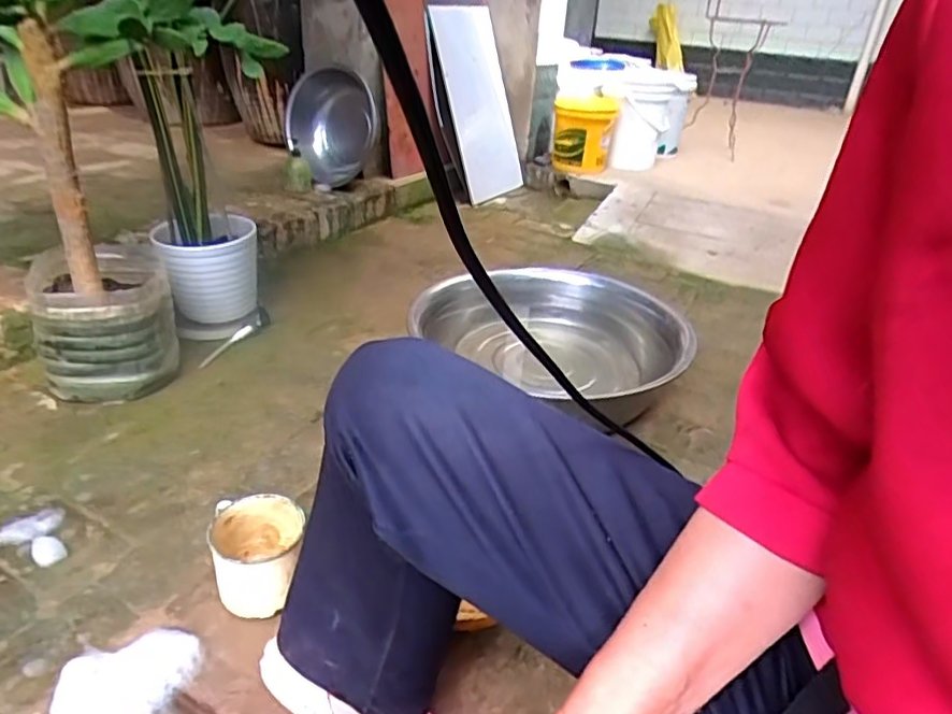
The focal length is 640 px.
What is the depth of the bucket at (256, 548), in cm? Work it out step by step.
Opposite edges: (257, 493), (257, 619)
Actual span ≈ 16.1 cm
Apparent span = 619 - 493 = 126 px
Distance from the camera = focal length * actual span / apparent span = 640 * 16.1 / 126 = 81.8 cm
